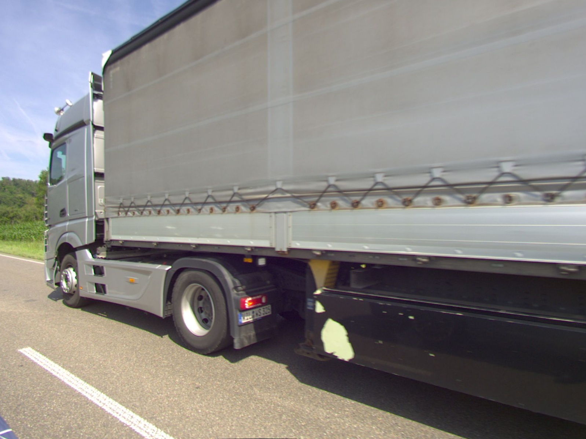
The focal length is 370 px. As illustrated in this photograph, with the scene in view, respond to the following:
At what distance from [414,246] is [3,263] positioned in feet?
54.9

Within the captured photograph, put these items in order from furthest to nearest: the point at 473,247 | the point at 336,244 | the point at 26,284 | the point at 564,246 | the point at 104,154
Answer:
the point at 26,284 → the point at 104,154 → the point at 336,244 → the point at 473,247 → the point at 564,246

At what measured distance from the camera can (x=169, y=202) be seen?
5.36 meters

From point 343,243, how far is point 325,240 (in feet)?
0.51

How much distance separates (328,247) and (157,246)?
92.7 inches

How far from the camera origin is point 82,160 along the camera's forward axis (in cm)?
595

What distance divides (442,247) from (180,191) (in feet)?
13.5

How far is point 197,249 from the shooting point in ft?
20.0

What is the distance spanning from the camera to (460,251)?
8.26ft

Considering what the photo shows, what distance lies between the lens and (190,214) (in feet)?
18.7

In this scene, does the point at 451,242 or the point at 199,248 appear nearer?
the point at 451,242

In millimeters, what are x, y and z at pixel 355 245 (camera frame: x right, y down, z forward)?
(463, 189, 2811)

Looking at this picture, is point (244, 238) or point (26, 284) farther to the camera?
point (26, 284)

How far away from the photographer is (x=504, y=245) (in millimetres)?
2311

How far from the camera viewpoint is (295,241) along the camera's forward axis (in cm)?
313

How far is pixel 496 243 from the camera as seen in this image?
2.38 m

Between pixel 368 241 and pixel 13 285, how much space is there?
975 cm

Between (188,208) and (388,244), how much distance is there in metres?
3.79

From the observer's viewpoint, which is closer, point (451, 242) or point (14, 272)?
point (451, 242)

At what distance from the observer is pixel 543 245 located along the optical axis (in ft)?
7.28

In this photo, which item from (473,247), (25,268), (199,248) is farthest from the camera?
(25,268)

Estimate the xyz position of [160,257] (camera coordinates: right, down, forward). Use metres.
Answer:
(-2.02, 0.57, 5.45)

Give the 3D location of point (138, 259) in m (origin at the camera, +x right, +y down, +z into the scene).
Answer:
(-2.68, 0.69, 6.17)
